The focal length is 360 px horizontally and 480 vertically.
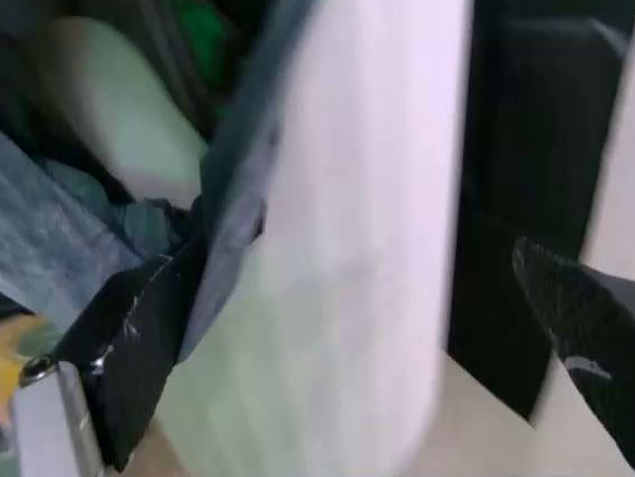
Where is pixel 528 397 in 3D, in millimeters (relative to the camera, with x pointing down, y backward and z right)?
(99, -297, 175)

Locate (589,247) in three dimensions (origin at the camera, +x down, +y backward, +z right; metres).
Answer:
(0.006, -0.314, 0.240)

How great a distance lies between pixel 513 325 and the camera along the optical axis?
0.989 feet

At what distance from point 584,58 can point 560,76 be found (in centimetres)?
1.5

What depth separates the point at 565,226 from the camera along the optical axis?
0.883ft

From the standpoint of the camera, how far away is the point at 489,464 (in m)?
0.375

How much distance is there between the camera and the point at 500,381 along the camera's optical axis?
0.313 meters

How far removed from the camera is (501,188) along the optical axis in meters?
0.303

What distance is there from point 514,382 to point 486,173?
0.448 ft

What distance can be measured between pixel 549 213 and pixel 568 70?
0.257 ft

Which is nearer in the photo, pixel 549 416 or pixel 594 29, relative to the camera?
pixel 594 29

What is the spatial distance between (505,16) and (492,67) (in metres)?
0.031

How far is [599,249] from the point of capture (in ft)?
1.018

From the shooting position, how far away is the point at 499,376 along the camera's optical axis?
12.32 inches

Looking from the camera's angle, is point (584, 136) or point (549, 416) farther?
point (549, 416)

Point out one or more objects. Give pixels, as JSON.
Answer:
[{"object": "bag", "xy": [233, 181]}]

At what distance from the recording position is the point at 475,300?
325 millimetres
